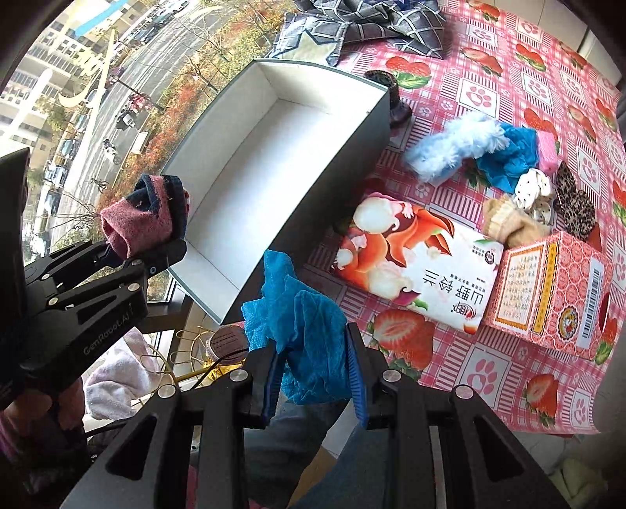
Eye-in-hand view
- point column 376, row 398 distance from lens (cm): 7.1
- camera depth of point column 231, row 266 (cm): 32.1
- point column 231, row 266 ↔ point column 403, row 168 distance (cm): 26.2
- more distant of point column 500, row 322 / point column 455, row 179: point column 455, row 179
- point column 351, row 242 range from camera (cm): 21.6
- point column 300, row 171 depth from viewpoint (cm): 30.2
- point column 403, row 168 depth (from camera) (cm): 26.9
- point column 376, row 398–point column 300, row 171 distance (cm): 29.1
